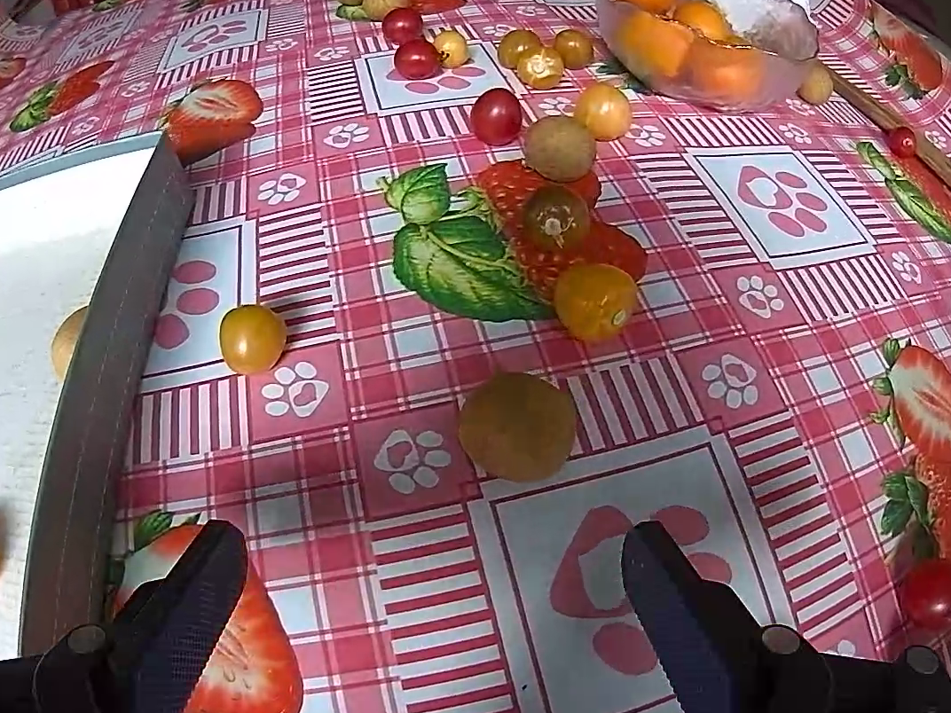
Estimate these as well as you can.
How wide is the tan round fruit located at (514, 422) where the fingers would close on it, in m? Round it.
0.03
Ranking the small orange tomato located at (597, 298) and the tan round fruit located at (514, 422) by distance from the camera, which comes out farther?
small orange tomato
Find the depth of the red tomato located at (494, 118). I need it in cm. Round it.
20
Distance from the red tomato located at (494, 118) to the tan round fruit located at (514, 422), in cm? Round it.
13
